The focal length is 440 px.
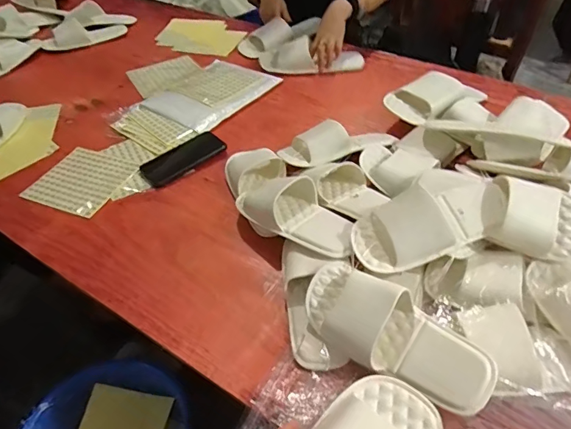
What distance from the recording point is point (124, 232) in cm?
72.9

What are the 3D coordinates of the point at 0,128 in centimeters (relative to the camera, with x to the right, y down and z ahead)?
(-61.4, -18.5, 95.2)

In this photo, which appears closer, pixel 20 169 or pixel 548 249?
pixel 548 249

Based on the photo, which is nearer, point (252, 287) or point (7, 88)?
point (252, 287)

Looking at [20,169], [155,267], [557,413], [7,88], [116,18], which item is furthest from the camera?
[116,18]

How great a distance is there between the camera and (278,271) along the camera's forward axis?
2.137 feet

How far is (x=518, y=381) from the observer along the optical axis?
19.63 inches

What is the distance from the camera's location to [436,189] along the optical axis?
0.64 metres

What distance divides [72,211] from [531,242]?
0.73 metres

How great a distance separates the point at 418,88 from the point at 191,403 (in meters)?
0.88

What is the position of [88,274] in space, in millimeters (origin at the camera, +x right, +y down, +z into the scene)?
(-299, 92, 665)

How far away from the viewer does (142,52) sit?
1196 millimetres

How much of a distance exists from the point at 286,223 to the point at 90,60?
807 mm

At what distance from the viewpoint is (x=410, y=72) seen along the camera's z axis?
1044 millimetres

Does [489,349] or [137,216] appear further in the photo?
[137,216]

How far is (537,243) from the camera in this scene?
1.871 feet

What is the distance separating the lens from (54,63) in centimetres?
113.4

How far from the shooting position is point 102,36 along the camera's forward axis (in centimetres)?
127.8

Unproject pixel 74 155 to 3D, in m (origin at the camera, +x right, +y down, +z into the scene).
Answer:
(-0.420, -0.117, 0.876)

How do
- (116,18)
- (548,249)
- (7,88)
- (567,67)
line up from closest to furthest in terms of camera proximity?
1. (548,249)
2. (7,88)
3. (116,18)
4. (567,67)

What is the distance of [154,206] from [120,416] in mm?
387

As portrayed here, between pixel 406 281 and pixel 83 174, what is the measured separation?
0.62 m

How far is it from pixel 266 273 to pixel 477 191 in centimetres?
32.7
